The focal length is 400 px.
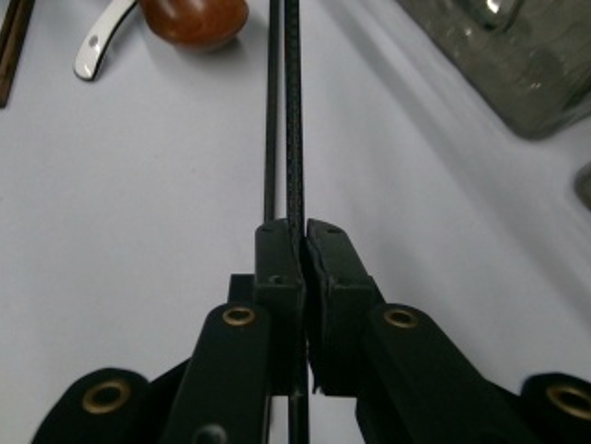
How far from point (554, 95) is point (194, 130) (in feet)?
0.494

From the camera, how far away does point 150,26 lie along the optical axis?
200mm

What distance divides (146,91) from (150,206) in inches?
2.65

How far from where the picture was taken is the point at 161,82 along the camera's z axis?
0.209 meters

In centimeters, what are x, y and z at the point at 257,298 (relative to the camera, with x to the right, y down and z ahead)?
(-0.7, 1.5, 7.6)

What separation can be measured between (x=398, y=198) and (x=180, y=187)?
0.325 feet

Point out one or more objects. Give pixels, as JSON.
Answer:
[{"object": "black chopstick", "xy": [292, 111]}]

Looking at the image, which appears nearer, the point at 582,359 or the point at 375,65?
the point at 582,359

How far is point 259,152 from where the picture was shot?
0.189 meters

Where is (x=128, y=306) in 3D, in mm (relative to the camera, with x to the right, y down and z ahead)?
(-74, 37, 170)

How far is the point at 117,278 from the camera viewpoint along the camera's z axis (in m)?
0.175

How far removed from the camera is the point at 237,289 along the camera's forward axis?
87mm

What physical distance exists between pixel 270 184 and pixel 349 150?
0.039m

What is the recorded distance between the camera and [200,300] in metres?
0.168

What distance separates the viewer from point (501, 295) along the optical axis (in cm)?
15.9

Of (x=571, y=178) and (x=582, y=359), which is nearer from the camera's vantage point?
(x=582, y=359)

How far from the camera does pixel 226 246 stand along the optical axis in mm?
175

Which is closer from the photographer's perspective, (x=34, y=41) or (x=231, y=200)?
(x=231, y=200)
